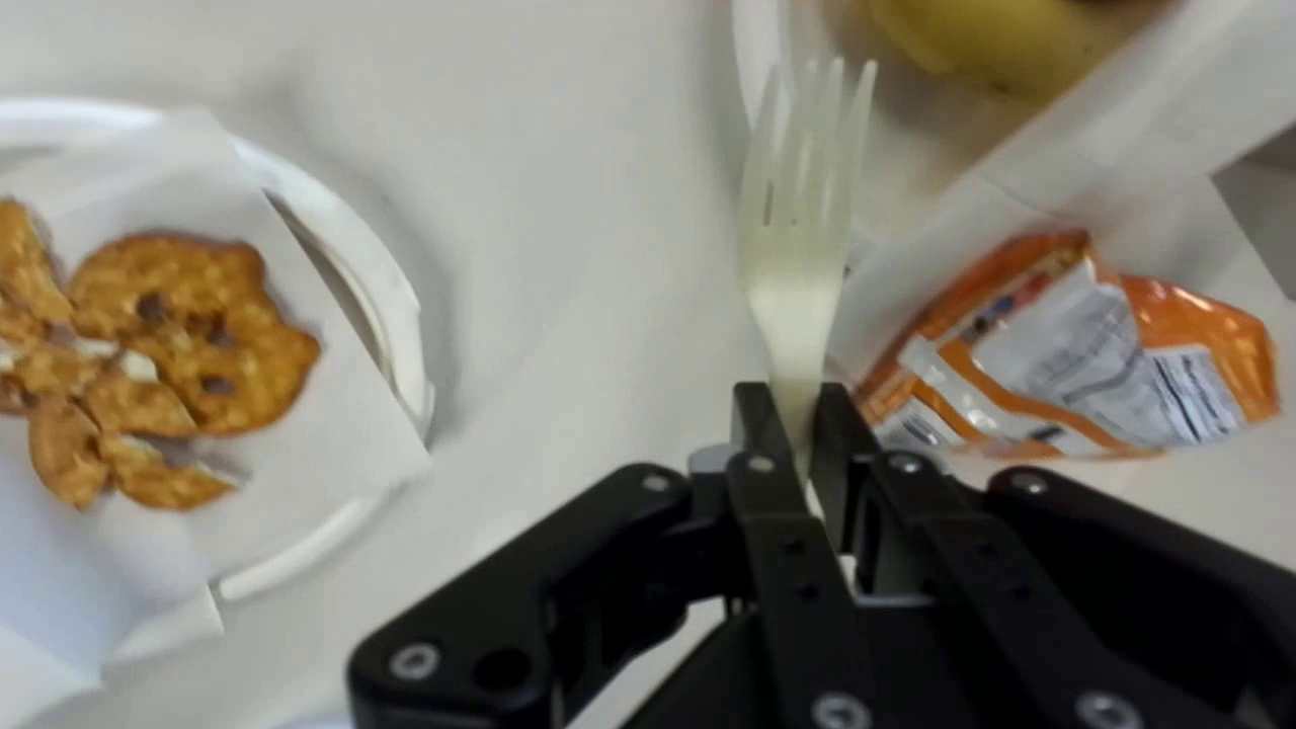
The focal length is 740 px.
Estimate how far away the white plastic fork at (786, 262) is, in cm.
16.4
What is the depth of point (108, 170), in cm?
16.6
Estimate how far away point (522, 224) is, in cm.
22.9
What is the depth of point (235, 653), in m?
0.257
